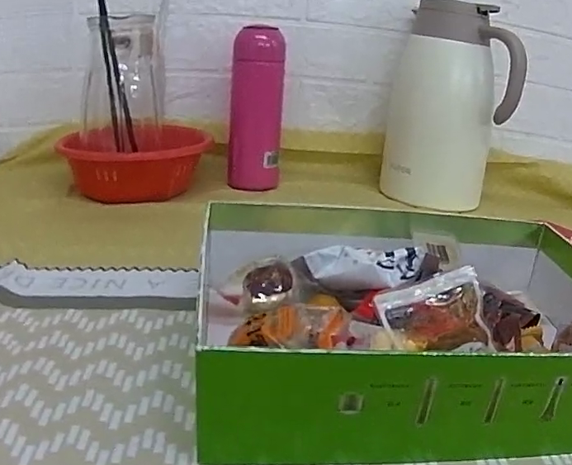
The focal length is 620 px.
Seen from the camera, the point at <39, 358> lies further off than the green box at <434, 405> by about 8.2 cm.
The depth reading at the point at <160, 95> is 78.3 cm.
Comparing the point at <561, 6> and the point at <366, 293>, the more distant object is the point at <561, 6>.
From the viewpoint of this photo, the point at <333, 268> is 41.5 cm away.
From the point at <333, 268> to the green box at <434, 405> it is 15.0 cm.
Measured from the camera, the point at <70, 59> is 76.0 cm away.
